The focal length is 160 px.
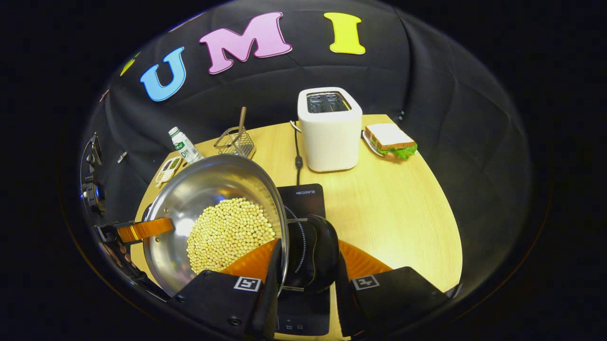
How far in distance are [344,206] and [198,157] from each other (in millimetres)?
521

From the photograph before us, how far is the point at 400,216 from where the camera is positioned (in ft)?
0.824

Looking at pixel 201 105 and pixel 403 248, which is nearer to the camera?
pixel 403 248

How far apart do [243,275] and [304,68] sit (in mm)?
713

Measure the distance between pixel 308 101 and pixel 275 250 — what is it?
33.1cm

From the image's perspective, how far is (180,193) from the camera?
0.215 metres

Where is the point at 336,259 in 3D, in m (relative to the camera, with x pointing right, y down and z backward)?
(0.025, 0.076, -0.099)

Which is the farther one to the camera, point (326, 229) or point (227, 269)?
point (326, 229)

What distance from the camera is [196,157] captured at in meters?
0.447

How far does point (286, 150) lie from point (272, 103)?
0.342 meters

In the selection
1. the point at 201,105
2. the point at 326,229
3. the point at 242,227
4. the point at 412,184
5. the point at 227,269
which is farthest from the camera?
the point at 201,105

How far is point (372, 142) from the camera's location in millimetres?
373

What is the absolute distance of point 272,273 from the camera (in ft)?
0.257

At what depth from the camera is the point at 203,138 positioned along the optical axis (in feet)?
2.293

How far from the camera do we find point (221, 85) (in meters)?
0.496

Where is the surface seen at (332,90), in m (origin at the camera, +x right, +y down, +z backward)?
(0.075, -0.255, -0.342)

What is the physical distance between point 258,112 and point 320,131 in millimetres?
518

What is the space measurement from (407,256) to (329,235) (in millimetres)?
214

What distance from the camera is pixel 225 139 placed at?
0.564 m

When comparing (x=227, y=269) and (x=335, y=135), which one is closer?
(x=227, y=269)

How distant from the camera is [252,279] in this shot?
63 millimetres

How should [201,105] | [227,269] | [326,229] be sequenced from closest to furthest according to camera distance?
[227,269] → [326,229] → [201,105]

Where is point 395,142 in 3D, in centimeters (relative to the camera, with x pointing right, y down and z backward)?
(22.3, -8.9, -31.7)
